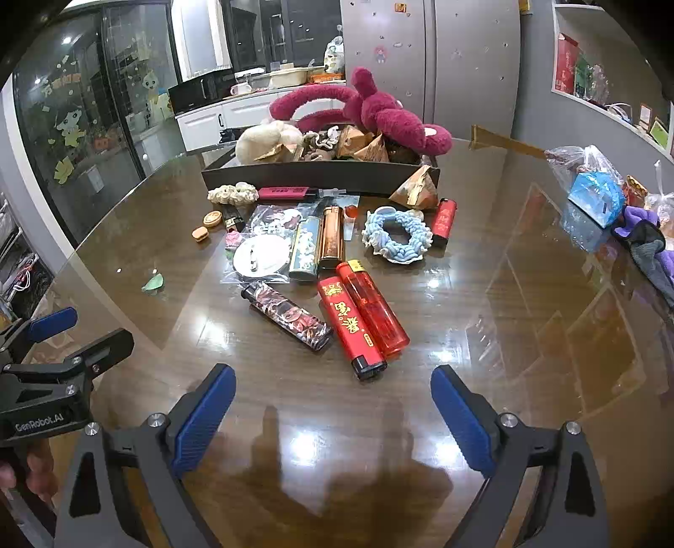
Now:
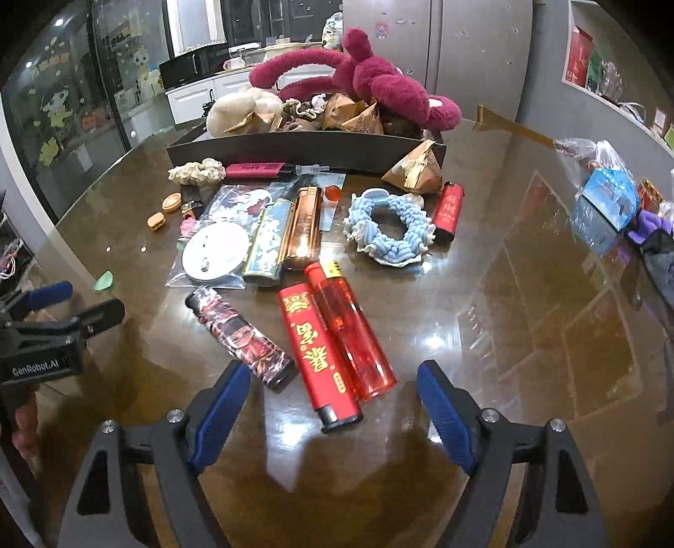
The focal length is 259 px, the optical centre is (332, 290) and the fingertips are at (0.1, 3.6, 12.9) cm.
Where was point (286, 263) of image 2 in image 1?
[321, 263]
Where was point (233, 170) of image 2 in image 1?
[264, 193]
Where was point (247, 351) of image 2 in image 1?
[298, 323]
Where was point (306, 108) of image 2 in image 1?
[323, 139]
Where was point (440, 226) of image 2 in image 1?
[437, 233]
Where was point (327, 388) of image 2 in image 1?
[359, 344]
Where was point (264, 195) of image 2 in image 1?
[296, 213]
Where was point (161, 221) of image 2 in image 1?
[205, 233]
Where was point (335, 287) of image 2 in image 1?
[360, 278]
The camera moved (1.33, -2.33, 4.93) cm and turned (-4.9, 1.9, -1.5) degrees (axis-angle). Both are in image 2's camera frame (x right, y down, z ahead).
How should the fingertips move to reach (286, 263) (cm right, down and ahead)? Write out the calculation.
In image 1: (321, 263)
Lens distortion: small
Corrected for the turn = (321, 263) rotated by (4.9, -1.9, 1.5) degrees = (313, 240)
Parallax in x = 313 - 286 = 27 px
Pixels from centre = 313 - 332 = -19 px
Depth = (focal length × move right - pixels from centre × move ahead) / parallax = (259 × 1.33 - (-19) × 4.93) / 27 = (344.47 - (-93.67)) / 27 = 438.14 / 27 = 16.2 cm
Right of the camera = (x - centre x) × depth / focal length = (286 - 332) × 16.2 / 259 = -2.9 cm
Down from the camera = (y - centre y) × depth / focal length = (263 - 290) × 16.2 / 259 = -1.7 cm
From the fingertips = (right, down, depth) - fingertips = (-2.9, -1.7, 16.2) - (0.1, 3.6, 12.9) = (-3.0, -5.3, 3.3) cm
Between the fingers? no
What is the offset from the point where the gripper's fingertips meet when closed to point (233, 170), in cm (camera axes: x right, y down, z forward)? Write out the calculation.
In image 1: (264, 193)
Lens distortion: too large to triangulate
Depth by eye ≈ 23.3 cm
Right of the camera ≈ -10.2 cm
Down from the camera ≈ -12.4 cm
From the fingertips = (right, down, depth) - fingertips = (-10.2, -12.4, 23.3) - (0.1, 3.6, 12.9) = (-10.3, -16.0, 10.4) cm
Between the fingers? no
